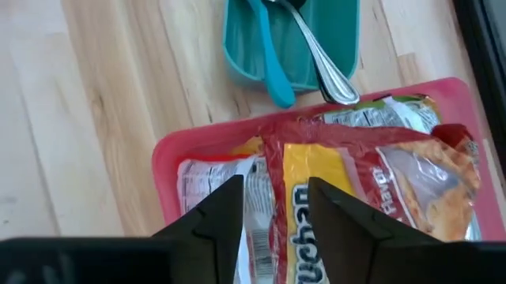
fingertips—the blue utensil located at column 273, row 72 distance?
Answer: Roughly 0.094 m
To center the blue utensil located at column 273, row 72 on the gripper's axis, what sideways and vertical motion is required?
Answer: 0.004 m to the right; 0.039 m up
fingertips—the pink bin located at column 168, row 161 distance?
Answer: Roughly 0.090 m
